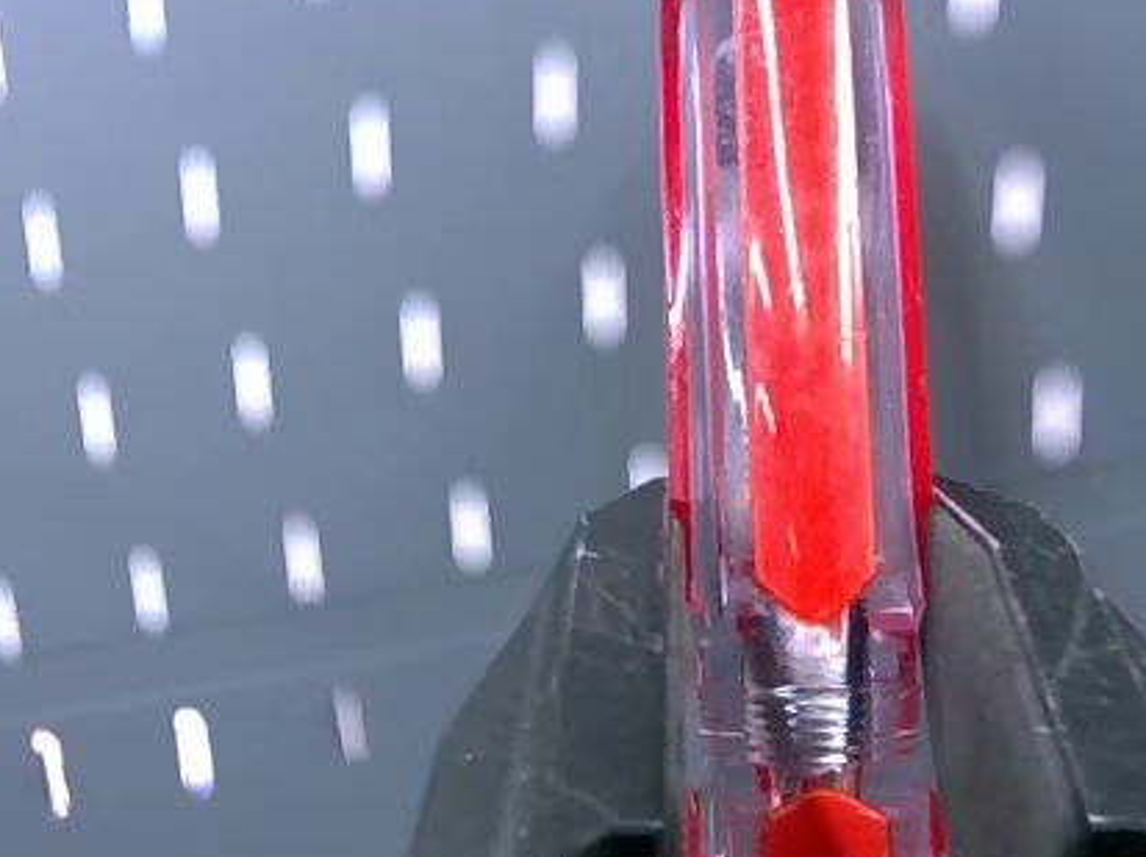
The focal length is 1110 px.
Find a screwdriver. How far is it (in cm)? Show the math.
Position in the image: (803, 470)
Edges: (669, 491), (930, 484)
Span in pixels = √((930 − 669)² + (491 − 484)²) = 261 px
True span ≈ 2.2 cm
Depth = focal length × true span / span in pixels = 1110 × 2.2 / 261 = 9.4 cm
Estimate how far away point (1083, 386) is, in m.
0.128
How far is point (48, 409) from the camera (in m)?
0.146
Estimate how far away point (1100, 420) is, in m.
0.128
